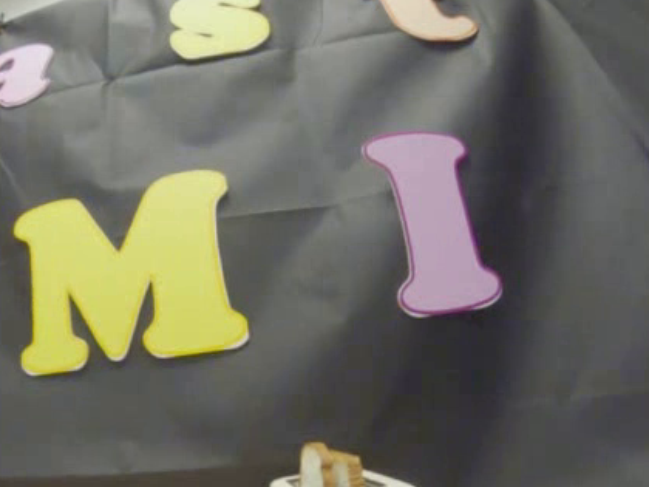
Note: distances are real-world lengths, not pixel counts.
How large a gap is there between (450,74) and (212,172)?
464 mm

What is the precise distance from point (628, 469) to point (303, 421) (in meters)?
0.519

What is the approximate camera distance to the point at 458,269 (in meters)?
0.718

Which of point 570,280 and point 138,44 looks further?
point 138,44

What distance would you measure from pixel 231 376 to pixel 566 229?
22.56 inches

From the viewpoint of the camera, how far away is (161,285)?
69.6 cm

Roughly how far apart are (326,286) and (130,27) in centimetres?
78.3

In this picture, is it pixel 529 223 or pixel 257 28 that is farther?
pixel 257 28

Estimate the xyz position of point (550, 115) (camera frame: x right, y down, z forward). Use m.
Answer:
(0.404, -0.289, 0.829)

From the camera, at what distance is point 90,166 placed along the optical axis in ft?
2.618

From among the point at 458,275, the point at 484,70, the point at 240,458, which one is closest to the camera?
the point at 240,458

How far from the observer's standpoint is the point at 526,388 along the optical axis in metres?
0.676

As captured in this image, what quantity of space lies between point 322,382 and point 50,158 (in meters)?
0.635

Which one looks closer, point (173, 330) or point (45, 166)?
point (173, 330)

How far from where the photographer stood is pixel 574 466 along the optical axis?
628 mm

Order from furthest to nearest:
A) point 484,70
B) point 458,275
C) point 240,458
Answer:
point 484,70 → point 458,275 → point 240,458

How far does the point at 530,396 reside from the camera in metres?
0.673

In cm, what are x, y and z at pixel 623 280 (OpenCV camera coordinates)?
(47.8, 2.1, 71.9)

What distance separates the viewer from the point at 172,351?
65.4 cm

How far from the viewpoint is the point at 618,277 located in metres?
0.722

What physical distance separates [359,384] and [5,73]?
102.8 centimetres

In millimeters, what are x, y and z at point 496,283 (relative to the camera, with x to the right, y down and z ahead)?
(250, 50, 716)

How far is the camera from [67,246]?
2.384 feet
